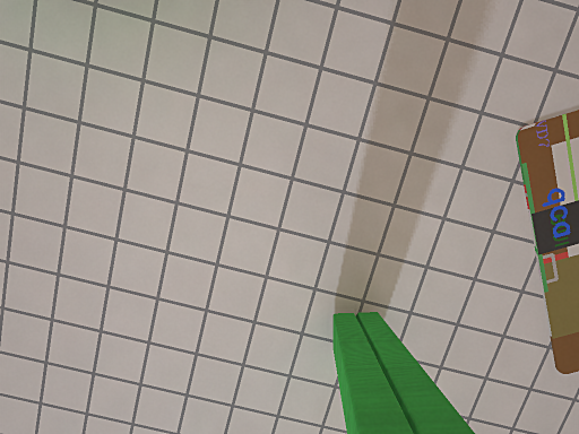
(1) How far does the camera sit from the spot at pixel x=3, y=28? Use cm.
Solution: 8.5cm
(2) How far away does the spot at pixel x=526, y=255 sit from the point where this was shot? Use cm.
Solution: 9.6cm
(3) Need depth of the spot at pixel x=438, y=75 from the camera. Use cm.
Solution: 8.7cm
